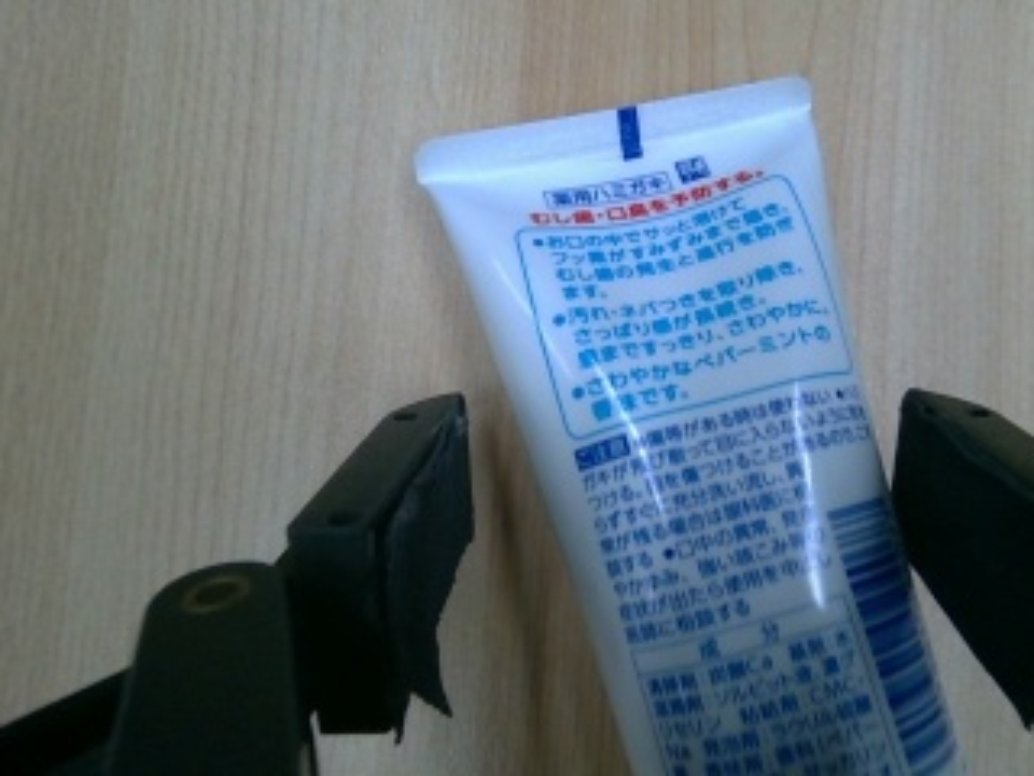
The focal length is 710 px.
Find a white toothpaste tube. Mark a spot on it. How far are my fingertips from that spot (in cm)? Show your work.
Where the fingertips would meet: at (678, 428), depth ≈ 11.2 cm
White toothpaste tube: at (634, 218), depth ≈ 9.9 cm
Ahead = object depth - fingertip depth = 9.9 - 11.2 = -1.3 cm
Right of the fingertips ≈ -0.7 cm
Down from the fingertips ≈ -3.0 cm
Total distance = sqrt(ahead^2 + right^2 + down^2) = sqrt((-1.3)^2 + (-0.7)^2 + (-3.0)^2) = 3.3 cm
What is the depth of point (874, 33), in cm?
12.1
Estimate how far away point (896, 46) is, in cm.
12.1
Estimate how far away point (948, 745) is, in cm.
7.6
